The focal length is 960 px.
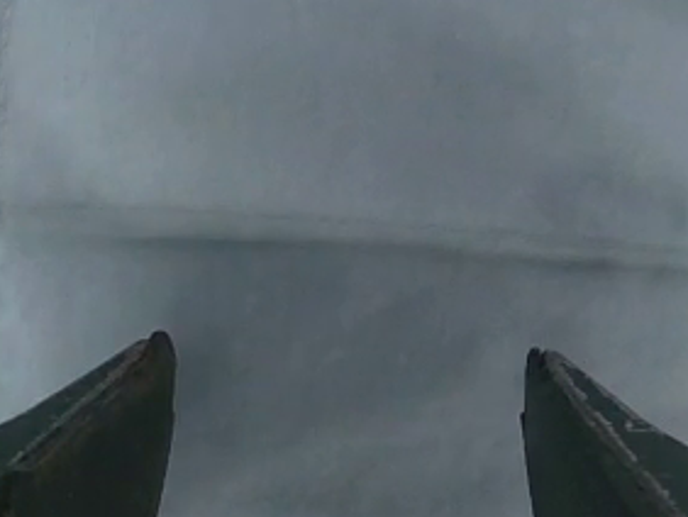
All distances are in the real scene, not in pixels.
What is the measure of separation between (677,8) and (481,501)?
0.092 meters

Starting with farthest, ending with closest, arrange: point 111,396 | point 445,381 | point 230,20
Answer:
point 445,381 > point 230,20 > point 111,396

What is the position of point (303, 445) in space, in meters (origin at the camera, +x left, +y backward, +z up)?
(0.007, -0.166, -0.032)

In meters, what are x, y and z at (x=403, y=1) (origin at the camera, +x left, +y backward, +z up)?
(-0.009, -0.148, 0.040)

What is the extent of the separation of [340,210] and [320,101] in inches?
0.71

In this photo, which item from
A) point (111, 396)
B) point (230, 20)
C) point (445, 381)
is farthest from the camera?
point (445, 381)

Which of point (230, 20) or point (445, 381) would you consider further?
point (445, 381)

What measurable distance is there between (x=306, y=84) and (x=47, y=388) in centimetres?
6.5

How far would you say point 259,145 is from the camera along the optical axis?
152 millimetres

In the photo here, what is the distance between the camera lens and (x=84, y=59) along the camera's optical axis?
0.476 feet

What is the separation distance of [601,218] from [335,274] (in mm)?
46

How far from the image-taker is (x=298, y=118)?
0.151 meters

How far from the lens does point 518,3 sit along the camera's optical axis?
0.150 meters

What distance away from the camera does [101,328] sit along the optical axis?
0.156 m

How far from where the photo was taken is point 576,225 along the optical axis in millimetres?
161

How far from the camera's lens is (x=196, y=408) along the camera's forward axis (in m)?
0.162

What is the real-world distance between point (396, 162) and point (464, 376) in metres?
0.040

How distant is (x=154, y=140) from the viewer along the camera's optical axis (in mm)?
150

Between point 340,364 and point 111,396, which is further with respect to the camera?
point 340,364

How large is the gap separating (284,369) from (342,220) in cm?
2.7

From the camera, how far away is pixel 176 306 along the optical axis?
0.515 feet

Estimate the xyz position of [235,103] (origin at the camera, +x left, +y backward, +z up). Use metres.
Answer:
(0.017, -0.150, 0.024)
